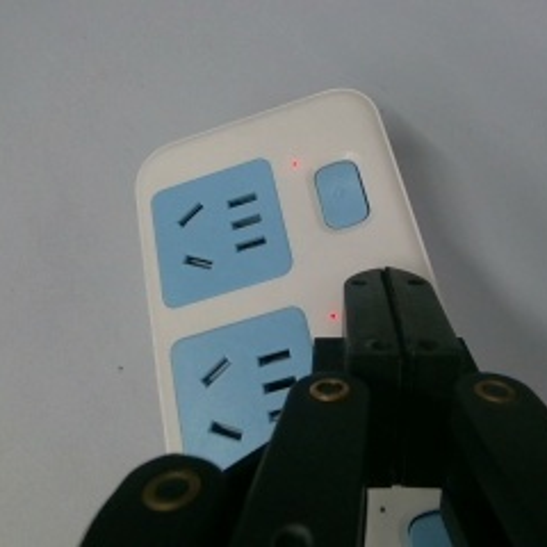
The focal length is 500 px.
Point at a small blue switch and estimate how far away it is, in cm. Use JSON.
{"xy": [340, 190], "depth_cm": 12.3}
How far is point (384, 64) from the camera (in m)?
0.166
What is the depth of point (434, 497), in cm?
8.0
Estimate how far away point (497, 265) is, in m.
0.139
